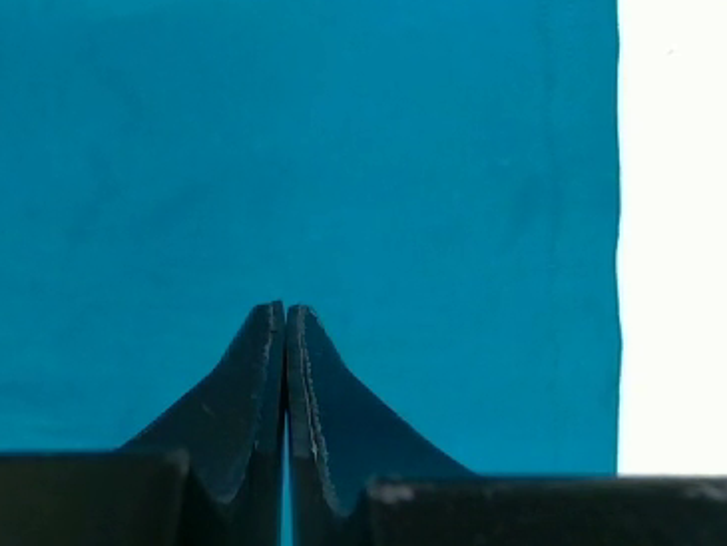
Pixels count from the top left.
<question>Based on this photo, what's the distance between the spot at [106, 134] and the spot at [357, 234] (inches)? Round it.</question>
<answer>Approximately 3 inches</answer>
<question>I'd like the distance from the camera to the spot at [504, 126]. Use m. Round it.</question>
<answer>Approximately 0.23 meters</answer>
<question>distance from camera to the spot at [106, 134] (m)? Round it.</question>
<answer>Approximately 0.22 meters</answer>
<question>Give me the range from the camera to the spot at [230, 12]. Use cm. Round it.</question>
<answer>Approximately 21 centimeters</answer>
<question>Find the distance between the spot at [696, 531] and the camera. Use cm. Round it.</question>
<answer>Approximately 3 centimeters</answer>
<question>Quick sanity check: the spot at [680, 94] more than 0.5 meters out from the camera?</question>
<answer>No</answer>
